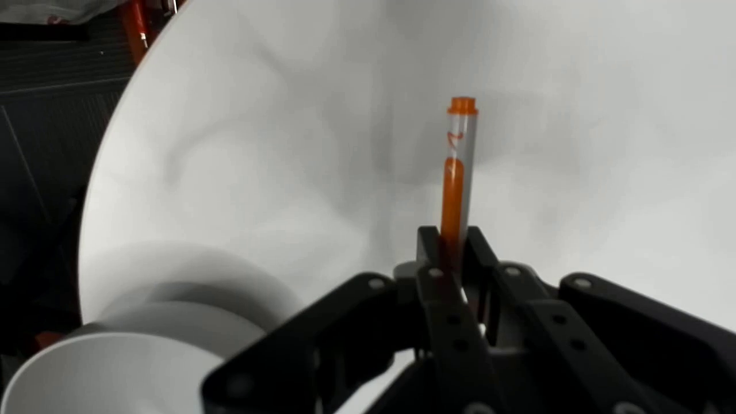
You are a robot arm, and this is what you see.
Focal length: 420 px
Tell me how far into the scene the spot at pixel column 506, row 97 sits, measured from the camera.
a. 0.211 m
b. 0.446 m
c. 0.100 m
a
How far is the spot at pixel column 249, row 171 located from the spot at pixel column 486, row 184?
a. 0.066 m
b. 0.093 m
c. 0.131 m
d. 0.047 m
c
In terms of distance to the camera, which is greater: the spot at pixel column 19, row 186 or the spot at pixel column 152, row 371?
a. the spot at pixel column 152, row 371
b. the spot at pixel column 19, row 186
b
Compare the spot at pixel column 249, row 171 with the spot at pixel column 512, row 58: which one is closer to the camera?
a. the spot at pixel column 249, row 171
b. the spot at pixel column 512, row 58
b
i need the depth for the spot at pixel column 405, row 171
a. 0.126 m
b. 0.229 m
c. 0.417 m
b
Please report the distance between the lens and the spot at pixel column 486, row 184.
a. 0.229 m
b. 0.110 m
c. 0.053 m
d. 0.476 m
a
